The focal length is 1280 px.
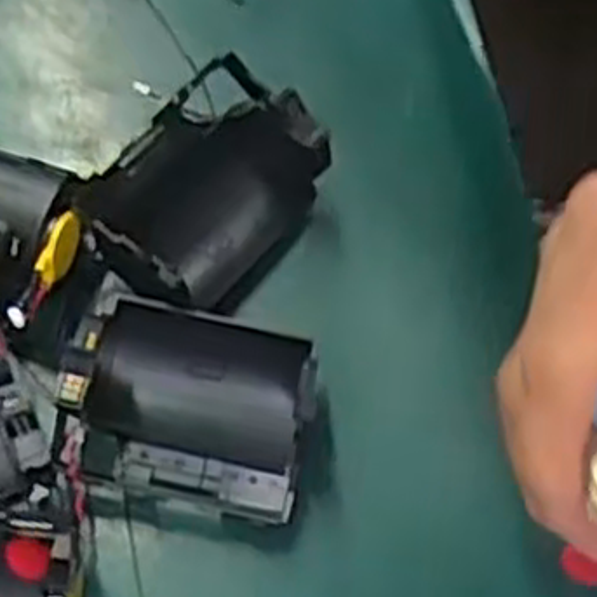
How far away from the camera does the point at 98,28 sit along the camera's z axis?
17.79 inches

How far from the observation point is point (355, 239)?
0.423 metres

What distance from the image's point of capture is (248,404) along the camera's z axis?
0.381 m

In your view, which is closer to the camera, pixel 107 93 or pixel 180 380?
pixel 180 380

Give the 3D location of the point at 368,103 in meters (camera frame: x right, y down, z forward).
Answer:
(0.024, -0.067, 0.445)

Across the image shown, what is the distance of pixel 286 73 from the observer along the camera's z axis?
44.9 centimetres

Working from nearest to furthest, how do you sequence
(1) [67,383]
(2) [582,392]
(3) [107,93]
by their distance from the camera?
(2) [582,392] < (1) [67,383] < (3) [107,93]

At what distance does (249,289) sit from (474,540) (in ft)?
0.343

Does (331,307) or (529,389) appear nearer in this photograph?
(529,389)

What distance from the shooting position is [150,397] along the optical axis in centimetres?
38.0

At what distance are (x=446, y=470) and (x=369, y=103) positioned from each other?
0.132 meters

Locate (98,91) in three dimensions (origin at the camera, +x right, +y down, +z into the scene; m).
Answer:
(-0.069, -0.071, 0.439)

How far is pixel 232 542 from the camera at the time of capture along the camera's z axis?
0.376 m

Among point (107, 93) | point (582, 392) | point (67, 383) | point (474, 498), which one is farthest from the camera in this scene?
point (107, 93)

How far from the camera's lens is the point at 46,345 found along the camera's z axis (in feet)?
1.310

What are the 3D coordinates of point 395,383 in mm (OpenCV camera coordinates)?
(31, 27, 404)

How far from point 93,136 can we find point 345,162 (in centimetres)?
8.5

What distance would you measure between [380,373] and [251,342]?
0.158 feet

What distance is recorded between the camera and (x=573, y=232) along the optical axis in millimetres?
324

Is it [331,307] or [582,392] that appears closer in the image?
[582,392]

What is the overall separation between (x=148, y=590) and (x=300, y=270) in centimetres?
11.4

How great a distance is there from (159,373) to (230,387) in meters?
0.022

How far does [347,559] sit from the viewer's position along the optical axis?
379 millimetres
